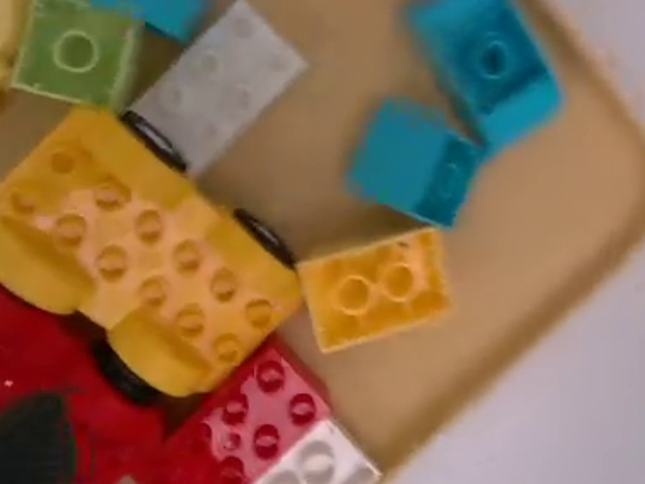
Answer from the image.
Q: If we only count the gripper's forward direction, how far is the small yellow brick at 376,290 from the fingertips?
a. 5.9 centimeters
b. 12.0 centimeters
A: b
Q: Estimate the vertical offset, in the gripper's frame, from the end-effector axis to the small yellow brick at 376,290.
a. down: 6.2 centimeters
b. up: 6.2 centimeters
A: a
